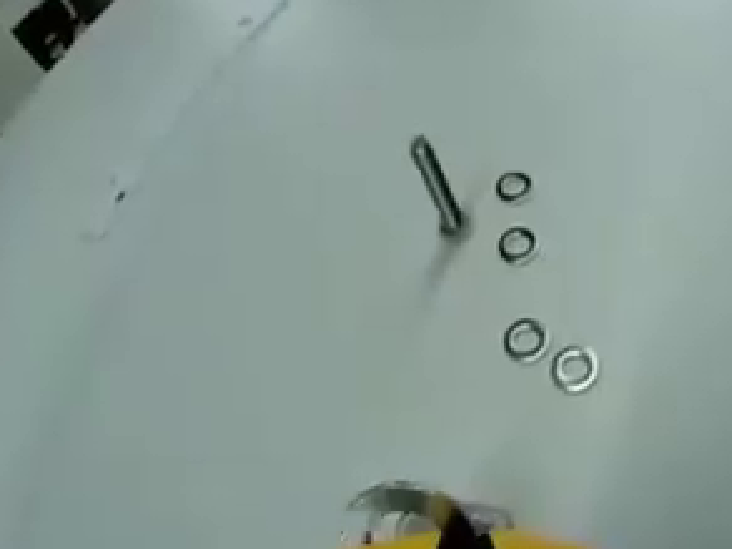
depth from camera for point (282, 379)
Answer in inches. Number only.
9.9
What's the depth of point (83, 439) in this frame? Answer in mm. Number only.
292
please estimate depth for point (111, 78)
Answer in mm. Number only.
591
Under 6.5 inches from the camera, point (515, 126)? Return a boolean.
False
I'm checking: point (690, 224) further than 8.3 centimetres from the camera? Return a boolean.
True
